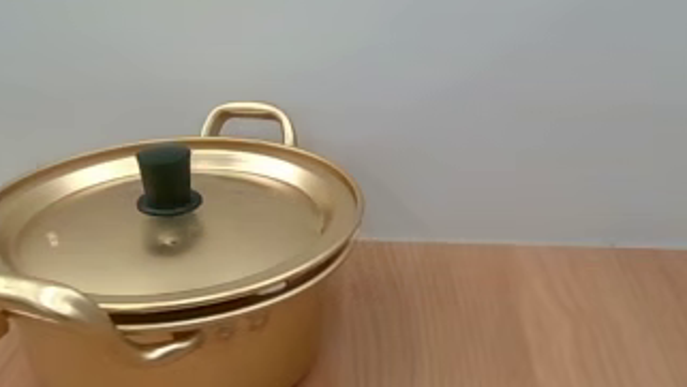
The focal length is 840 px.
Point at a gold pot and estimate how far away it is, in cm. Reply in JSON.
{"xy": [157, 270], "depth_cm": 31.6}
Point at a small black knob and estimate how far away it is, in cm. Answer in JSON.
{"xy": [168, 165], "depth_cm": 34.4}
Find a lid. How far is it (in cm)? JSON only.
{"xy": [153, 227], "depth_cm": 34.9}
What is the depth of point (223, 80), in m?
0.46
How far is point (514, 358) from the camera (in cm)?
40.2
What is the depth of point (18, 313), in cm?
30.8
